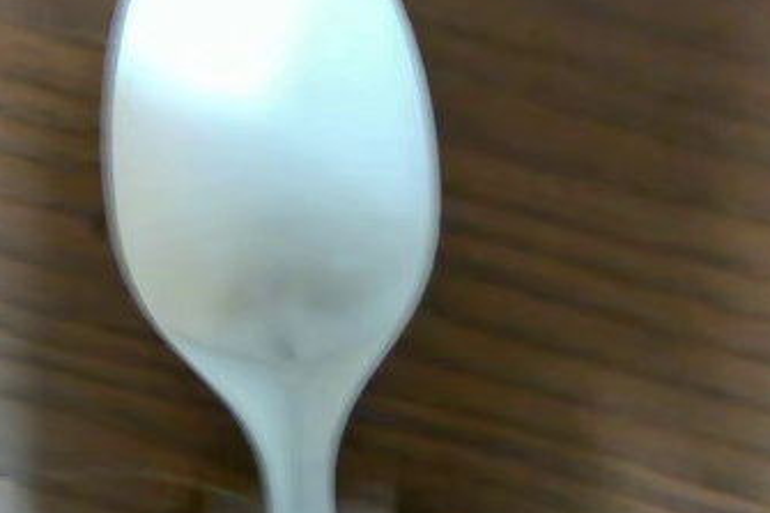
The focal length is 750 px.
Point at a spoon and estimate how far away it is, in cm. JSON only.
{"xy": [272, 143], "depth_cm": 8.3}
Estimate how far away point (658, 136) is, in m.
0.091
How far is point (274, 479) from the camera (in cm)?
9.0
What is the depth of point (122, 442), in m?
0.097
